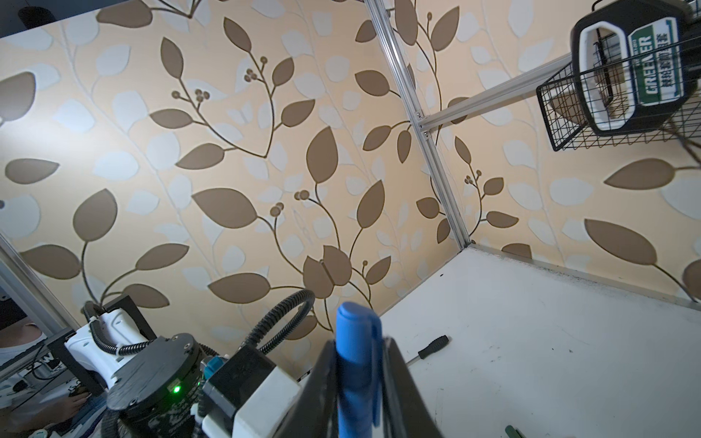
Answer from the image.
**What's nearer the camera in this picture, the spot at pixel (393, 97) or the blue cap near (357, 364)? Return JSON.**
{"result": "blue cap near (357, 364)"}

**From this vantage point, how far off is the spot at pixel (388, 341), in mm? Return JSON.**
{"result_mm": 88}

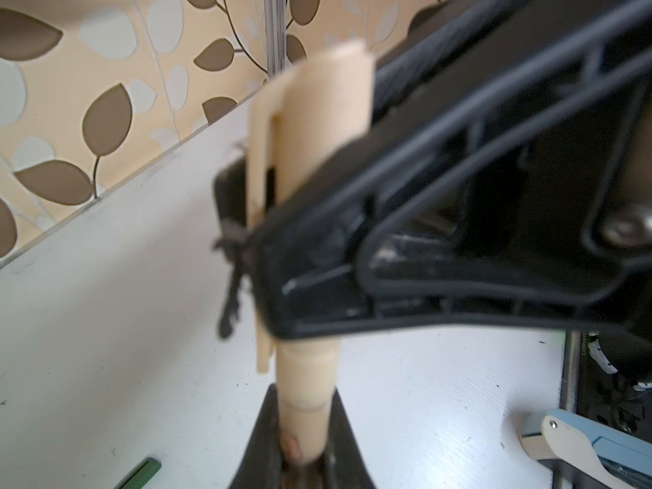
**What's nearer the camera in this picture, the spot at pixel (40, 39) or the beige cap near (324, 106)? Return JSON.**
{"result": "beige cap near (324, 106)"}

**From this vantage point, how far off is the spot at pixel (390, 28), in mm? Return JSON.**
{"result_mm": 554}

